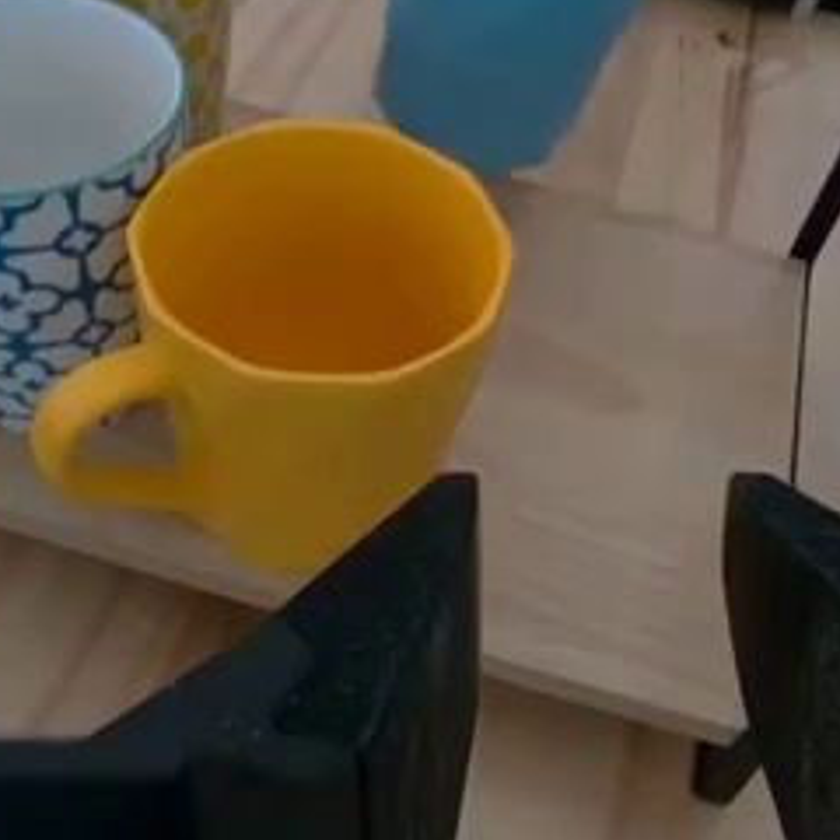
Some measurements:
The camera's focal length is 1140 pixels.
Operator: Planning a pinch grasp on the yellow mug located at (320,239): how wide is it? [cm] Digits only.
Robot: 8.3
